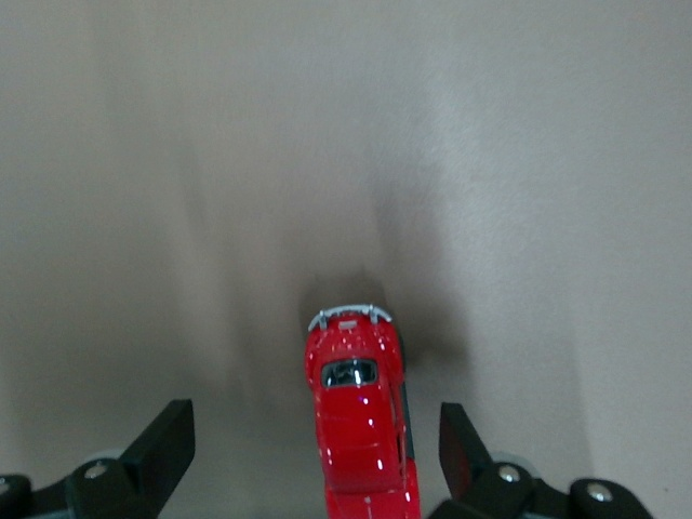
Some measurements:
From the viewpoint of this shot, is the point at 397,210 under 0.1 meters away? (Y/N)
N
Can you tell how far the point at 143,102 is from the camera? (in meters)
0.202
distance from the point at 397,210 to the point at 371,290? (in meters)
0.040
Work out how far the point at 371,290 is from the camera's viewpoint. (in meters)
0.201
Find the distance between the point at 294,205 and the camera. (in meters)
0.200
